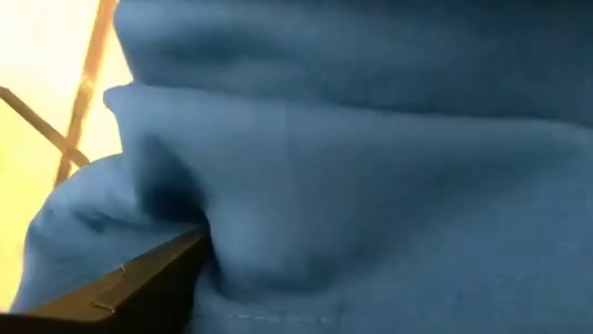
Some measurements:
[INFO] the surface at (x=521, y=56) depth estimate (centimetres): 8
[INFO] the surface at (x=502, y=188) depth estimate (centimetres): 8
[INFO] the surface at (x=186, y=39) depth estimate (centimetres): 11
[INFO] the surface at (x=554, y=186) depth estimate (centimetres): 8
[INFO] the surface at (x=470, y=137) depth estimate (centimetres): 8
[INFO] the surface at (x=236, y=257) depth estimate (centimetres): 9
